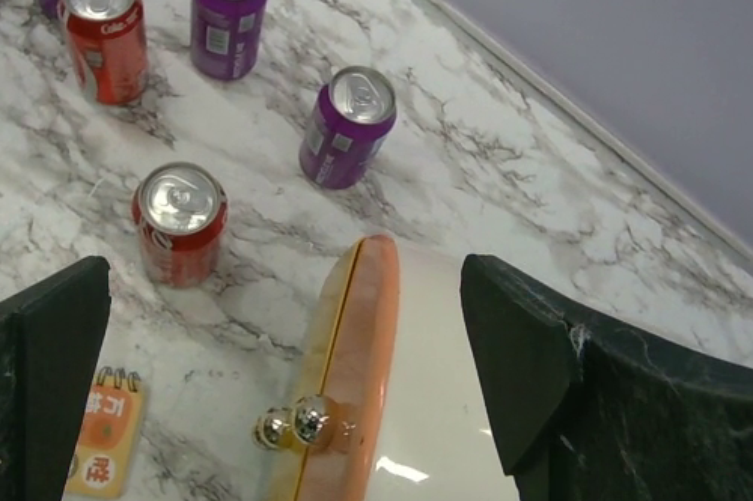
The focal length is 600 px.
Prompt: What's the remaining forward stroke to the red beverage can at (101, 5) (metres)? Roughly is fine. Reply in plain English.
Response: About 0.32 m along the axis.

Prompt: how far do I still have to push forward to be even with the purple can at (356, 113)
(in metres) Roughly is fine. Reply in plain English.
Response: 0.25 m forward.

Prompt: Would you need to slide right to line up with the red beverage can at (101, 5)?
Response: no

